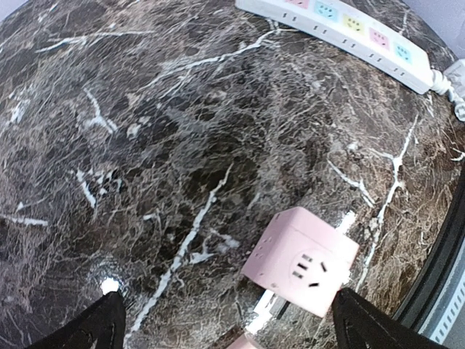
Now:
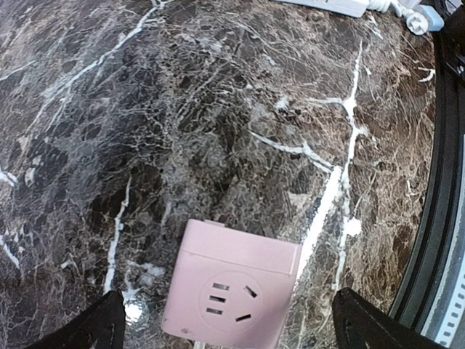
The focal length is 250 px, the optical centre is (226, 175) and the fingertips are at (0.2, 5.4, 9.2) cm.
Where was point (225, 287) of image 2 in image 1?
[308, 259]
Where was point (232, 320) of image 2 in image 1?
[306, 284]
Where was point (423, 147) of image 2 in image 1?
[440, 211]
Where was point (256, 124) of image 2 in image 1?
[332, 155]
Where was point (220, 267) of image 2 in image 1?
[310, 244]
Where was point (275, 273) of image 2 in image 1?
[341, 259]
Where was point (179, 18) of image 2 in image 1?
[291, 49]
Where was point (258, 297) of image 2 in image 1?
[326, 272]
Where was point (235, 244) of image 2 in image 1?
[323, 232]
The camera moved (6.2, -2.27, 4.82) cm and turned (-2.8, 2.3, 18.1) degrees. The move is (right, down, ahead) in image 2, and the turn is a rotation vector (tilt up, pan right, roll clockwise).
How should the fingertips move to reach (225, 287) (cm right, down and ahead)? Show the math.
In image 1: (308, 259)
Lens distortion: too large to triangulate
Depth ≈ 10.7 cm
Right of the camera ≈ -0.1 cm
Down from the camera ≈ 5.1 cm
Offset = (right, down, depth) - fingertips = (-0.1, 5.1, 10.7) - (0.2, 5.4, 9.2) = (-0.3, -0.3, 1.5) cm
Between the fingers? maybe
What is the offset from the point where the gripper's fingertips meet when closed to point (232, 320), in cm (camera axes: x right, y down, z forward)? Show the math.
In image 1: (306, 284)
Lens distortion: too large to triangulate
Depth ≈ 10.3 cm
Right of the camera ≈ 0.3 cm
Down from the camera ≈ 6.7 cm
Offset = (right, down, depth) - fingertips = (0.3, 6.7, 10.3) - (0.2, 5.4, 9.2) = (0.1, 1.3, 1.1) cm
Between the fingers? maybe
